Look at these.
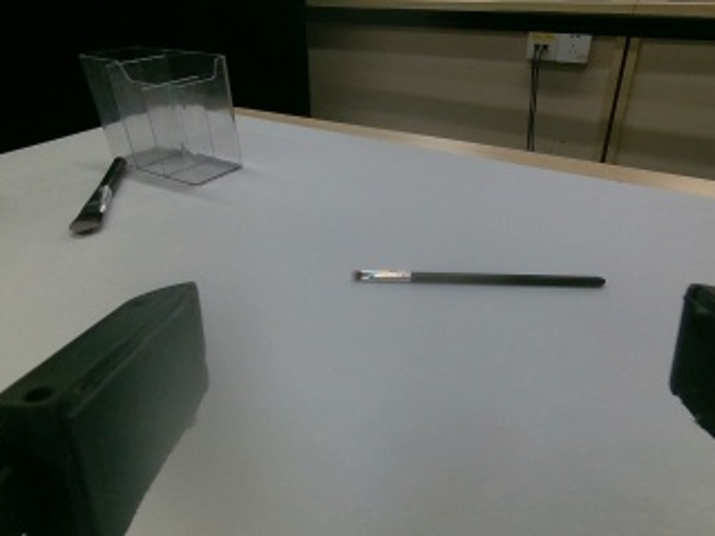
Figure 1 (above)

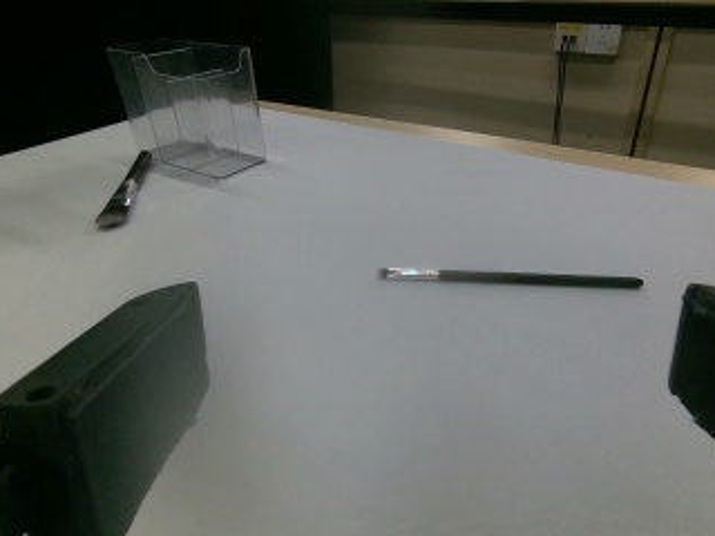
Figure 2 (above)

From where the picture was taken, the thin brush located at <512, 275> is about 27.7 cm away.
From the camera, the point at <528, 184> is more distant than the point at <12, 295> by 8.5 cm.
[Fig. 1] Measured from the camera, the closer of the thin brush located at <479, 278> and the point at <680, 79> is the thin brush located at <479, 278>.
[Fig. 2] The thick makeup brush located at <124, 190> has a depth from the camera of 40.0 cm.
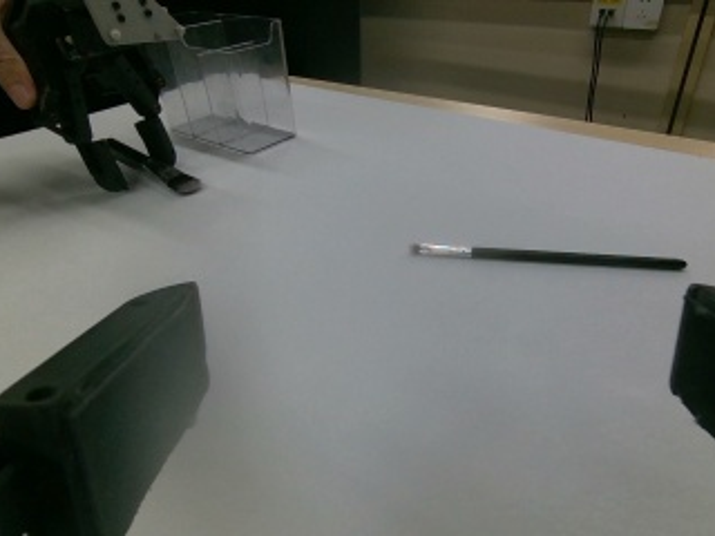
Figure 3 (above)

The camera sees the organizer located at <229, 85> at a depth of 40.2 cm.
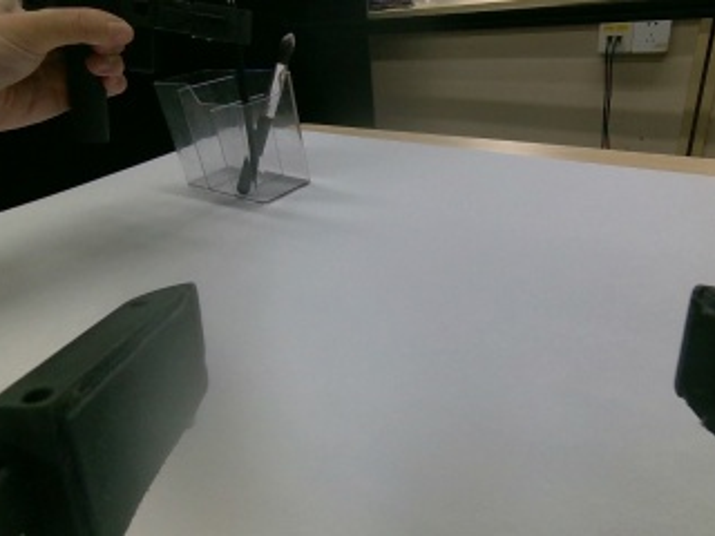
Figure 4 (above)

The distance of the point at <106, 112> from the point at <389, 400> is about 30.7 cm.
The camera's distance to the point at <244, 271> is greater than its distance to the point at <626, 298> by 8.8 cm.
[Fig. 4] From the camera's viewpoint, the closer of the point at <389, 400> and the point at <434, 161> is the point at <389, 400>.
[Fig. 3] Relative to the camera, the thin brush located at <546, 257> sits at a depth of 26.8 cm.
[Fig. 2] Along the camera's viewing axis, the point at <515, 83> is 143.5 cm out.
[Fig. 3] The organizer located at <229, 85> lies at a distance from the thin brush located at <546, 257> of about 28.8 cm.
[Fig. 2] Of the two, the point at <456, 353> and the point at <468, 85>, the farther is the point at <468, 85>.
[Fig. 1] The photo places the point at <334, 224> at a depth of 36.5 cm.
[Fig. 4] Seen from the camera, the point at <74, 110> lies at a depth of 35.7 cm.
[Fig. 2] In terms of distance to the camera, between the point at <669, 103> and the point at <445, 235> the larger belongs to the point at <669, 103>.
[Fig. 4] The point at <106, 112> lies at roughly 37.0 cm from the camera.
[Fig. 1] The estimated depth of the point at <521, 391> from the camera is 21.5 cm.
